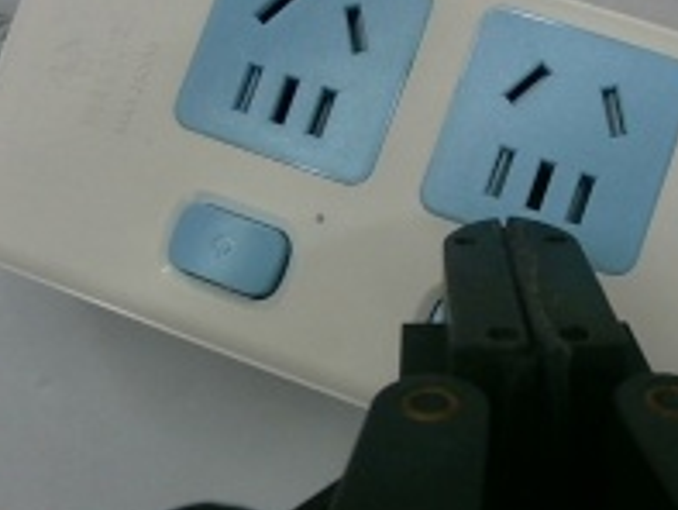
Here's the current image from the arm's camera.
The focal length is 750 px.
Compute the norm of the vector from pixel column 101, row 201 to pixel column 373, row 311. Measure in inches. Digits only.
1.9
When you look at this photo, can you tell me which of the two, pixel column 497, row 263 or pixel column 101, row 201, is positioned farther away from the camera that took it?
pixel column 101, row 201
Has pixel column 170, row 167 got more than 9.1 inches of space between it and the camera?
no
